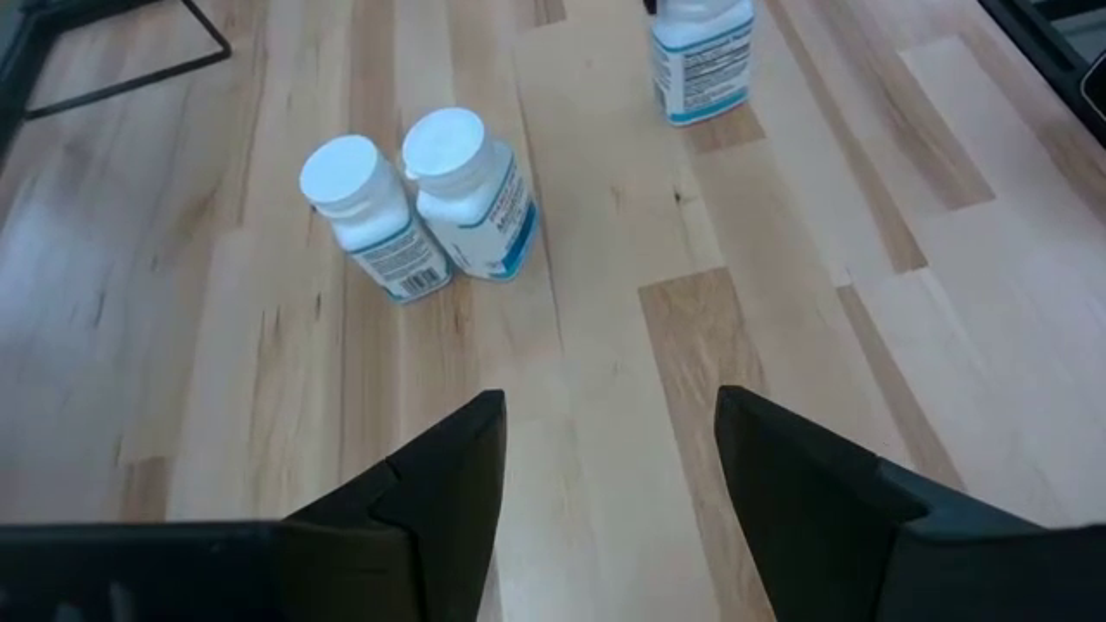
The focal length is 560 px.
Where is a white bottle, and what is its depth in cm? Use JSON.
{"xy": [351, 187], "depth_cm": 24.5}
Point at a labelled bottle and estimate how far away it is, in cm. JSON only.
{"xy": [700, 26], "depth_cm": 27.1}
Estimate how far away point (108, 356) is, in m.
0.342
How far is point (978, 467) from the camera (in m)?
0.217
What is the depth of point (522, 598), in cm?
23.2
